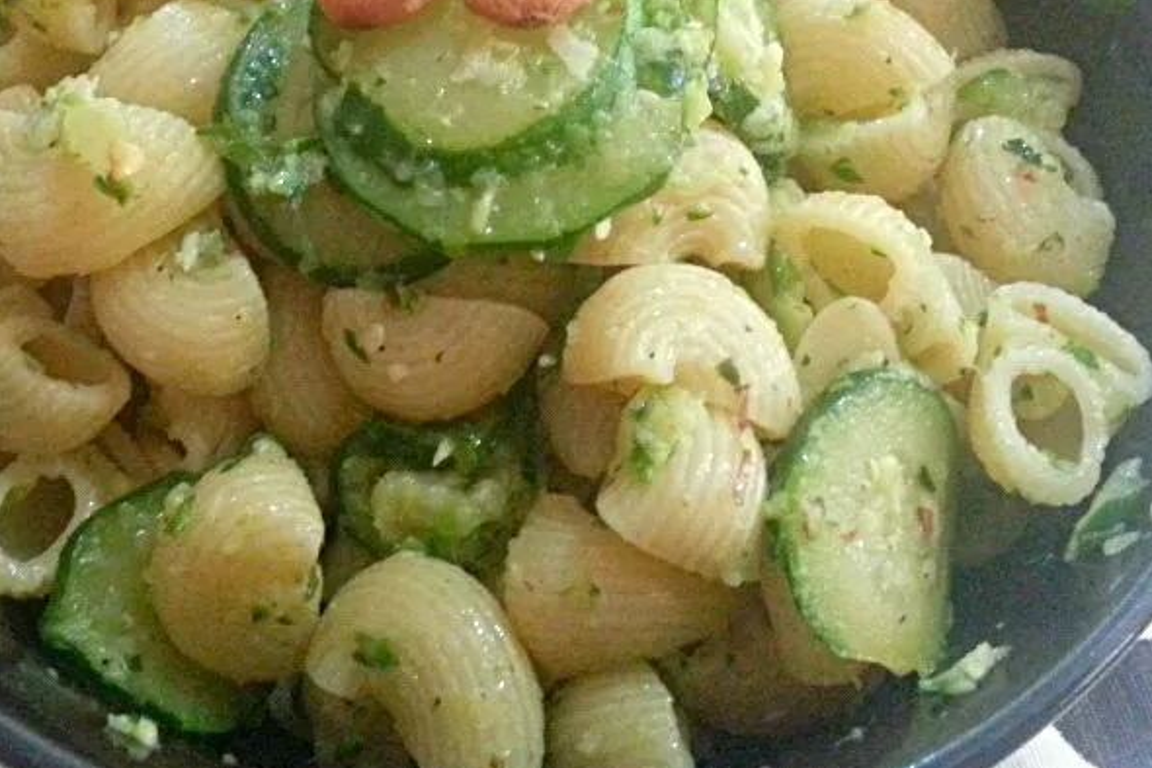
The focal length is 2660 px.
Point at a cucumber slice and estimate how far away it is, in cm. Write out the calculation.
Position in the image: (520, 198)
Edges: (360, 202), (676, 159)
Size in pixels = √((676 - 360)² + (202 - 159)²) = 319 px
True size ≈ 3.3 cm
Depth = focal length × true size / size in pixels = 2660 × 3.3 / 319 = 27.5 cm
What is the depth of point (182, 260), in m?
0.284
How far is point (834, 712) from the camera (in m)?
0.281
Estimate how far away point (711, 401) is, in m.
0.278
